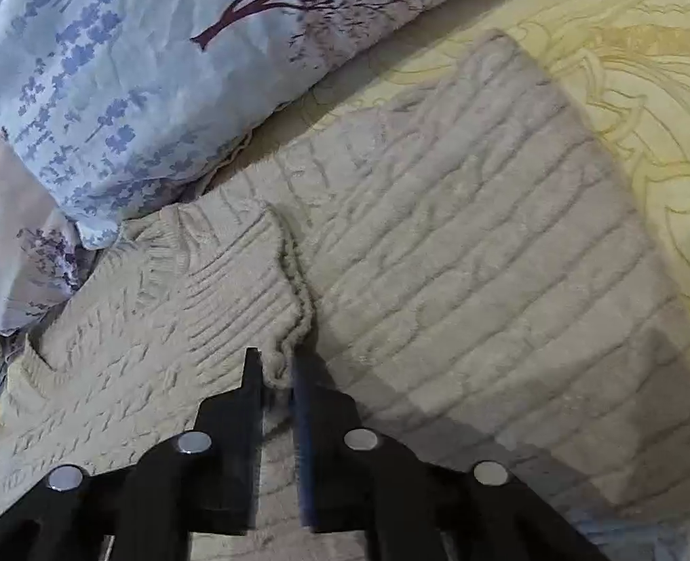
Comparing the point at x=452, y=150 and the point at x=239, y=469, the smaller distance from the camera belongs to the point at x=239, y=469.
Measured from the camera, the closer of the point at x=623, y=224 and the point at x=158, y=162 is the point at x=623, y=224.
Looking through the camera, the point at x=418, y=241 is about 12.0 cm away.
The image puts the point at x=296, y=50 at a depth of 14.3 cm.
